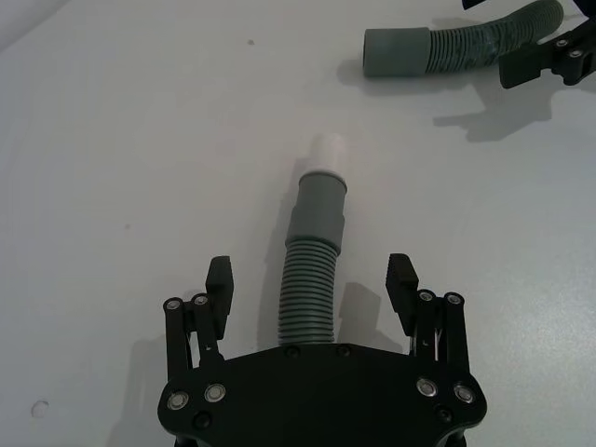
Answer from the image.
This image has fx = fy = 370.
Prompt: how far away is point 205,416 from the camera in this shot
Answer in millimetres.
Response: about 103 millimetres

